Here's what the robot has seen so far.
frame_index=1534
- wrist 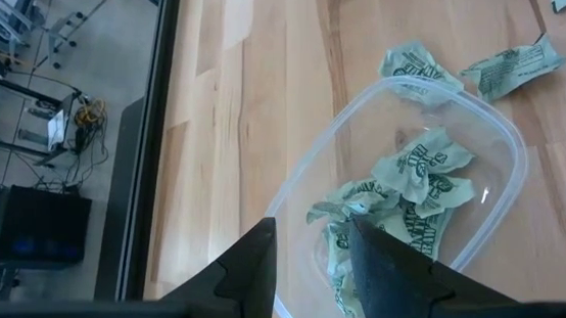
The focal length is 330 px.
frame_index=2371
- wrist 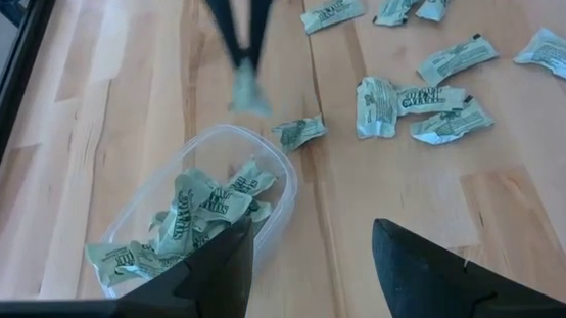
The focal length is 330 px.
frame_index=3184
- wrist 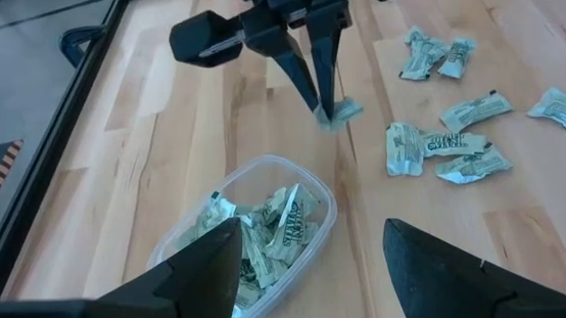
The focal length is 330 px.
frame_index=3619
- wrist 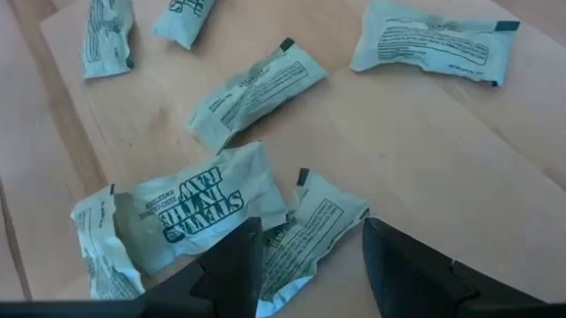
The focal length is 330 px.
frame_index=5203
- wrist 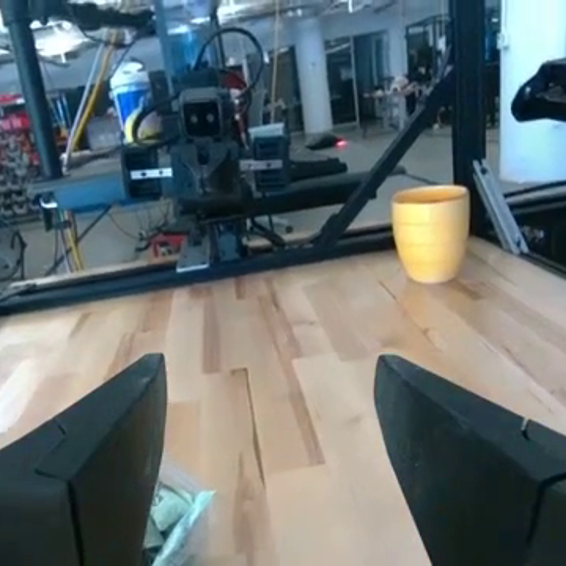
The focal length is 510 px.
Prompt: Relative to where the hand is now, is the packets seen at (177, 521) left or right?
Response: left

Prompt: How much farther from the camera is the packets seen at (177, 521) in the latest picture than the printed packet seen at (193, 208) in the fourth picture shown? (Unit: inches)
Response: 7.3

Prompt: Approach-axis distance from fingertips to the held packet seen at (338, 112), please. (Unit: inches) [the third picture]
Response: 6.2

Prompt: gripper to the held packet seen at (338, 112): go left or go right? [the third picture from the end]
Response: right

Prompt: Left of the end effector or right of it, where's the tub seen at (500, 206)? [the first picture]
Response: right

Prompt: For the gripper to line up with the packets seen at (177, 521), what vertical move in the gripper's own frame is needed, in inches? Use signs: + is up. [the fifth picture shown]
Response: -6.9

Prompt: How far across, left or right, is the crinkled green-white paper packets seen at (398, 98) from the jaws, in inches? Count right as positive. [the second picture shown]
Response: +3.2

